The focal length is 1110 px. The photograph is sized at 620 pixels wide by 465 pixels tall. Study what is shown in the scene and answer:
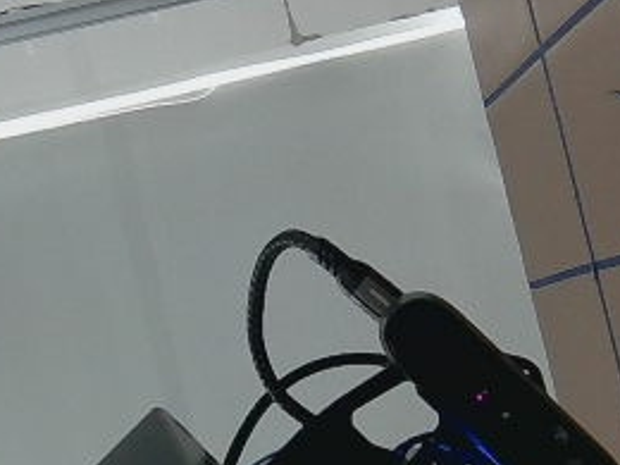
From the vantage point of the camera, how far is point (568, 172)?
122.7 centimetres

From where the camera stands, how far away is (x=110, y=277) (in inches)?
95.96

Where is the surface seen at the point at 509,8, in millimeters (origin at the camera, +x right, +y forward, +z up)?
(222, 1293, 250)

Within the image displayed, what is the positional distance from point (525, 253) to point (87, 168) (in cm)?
129.6

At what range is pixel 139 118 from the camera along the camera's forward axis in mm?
2467

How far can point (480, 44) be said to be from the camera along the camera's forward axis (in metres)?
1.422

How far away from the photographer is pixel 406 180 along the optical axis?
251.8 cm

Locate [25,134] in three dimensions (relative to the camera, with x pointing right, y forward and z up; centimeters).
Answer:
(-62.9, 243.8, 21.5)

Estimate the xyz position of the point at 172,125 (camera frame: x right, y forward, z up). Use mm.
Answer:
(-305, 2474, 236)

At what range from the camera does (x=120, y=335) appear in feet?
7.973

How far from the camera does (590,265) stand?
1219mm

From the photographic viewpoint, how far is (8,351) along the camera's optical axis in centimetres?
240.4

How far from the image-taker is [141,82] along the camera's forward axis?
2.470 m

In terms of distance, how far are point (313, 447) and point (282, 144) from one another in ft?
7.098

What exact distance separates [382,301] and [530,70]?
0.956 m
